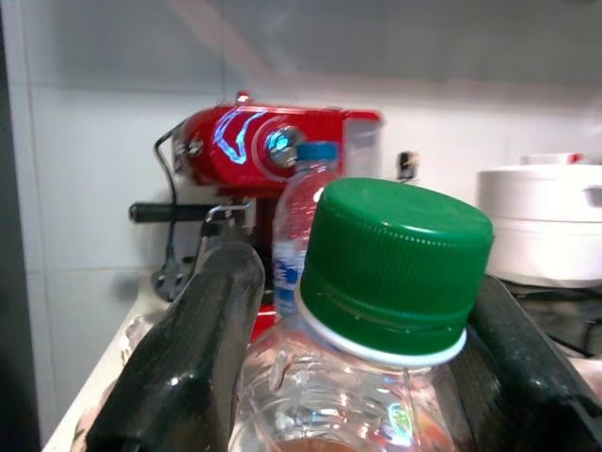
Give me the range from the camera to the green cap at <395, 267>. Tell me briefly.
Around 0.057 meters.
What distance is the spot at <32, 33> from the camera at? Answer in a sentence.
It's 0.523 meters away.
Can you tell me which is farther away, the spot at <419, 165> or the spot at <34, 300>? Answer in a sentence.
I think the spot at <419, 165>.
Which is the far one, the spot at <256, 304> or the spot at <548, 216>? Answer in a sentence.
The spot at <548, 216> is the more distant one.
Find out if the spot at <551, 266> is farther than 0.9 meters from the camera
(yes/no)
no
